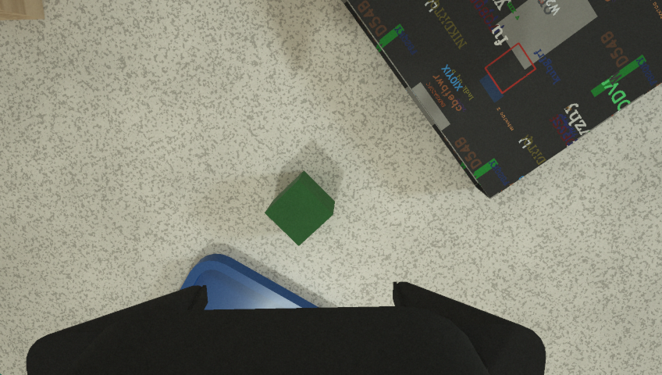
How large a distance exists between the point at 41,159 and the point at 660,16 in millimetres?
325

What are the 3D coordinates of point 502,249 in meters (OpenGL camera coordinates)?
(0.099, -0.036, -0.244)

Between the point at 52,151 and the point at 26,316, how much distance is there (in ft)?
0.37

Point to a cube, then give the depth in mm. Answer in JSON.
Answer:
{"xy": [301, 208], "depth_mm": 217}

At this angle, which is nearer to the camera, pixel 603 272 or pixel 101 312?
pixel 603 272

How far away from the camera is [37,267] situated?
0.857 feet

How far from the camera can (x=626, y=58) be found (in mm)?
192

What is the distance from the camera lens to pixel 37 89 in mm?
235

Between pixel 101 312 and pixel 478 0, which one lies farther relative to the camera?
pixel 101 312

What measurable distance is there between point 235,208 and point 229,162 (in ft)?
0.09

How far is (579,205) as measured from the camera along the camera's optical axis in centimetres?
23.5

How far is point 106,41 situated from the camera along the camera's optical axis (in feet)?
0.75

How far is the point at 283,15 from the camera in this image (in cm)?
22.0

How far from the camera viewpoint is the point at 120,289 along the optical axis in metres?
0.26

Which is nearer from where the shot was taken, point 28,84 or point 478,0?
point 478,0

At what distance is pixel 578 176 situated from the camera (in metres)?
0.23

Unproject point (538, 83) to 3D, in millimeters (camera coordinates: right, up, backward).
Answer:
(97, 49, -197)

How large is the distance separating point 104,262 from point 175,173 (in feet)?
0.25
